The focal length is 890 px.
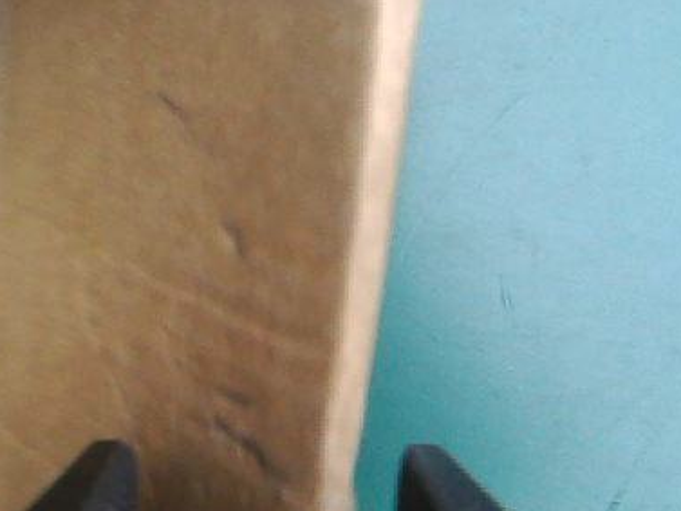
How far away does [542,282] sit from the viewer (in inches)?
8.58

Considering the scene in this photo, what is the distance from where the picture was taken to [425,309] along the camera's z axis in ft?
0.72

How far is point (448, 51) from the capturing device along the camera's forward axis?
223 millimetres

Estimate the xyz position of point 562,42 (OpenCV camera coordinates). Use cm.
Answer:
(5.2, -5.1, 22.1)

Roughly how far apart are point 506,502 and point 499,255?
0.06m

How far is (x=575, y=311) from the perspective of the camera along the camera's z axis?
0.22 metres

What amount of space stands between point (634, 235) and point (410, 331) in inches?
2.21

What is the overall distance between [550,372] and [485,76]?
7.3 centimetres

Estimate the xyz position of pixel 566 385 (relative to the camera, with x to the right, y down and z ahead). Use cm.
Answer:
(5.3, 3.1, 21.6)

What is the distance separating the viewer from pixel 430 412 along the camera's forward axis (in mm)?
217

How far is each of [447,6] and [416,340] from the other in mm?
82

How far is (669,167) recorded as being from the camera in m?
0.22

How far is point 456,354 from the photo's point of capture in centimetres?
21.8

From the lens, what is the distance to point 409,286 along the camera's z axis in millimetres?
219

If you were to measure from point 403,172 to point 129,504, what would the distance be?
12.9 centimetres

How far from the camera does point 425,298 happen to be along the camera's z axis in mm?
219

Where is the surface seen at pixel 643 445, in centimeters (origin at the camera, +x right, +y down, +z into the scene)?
(6.9, 4.4, 21.4)
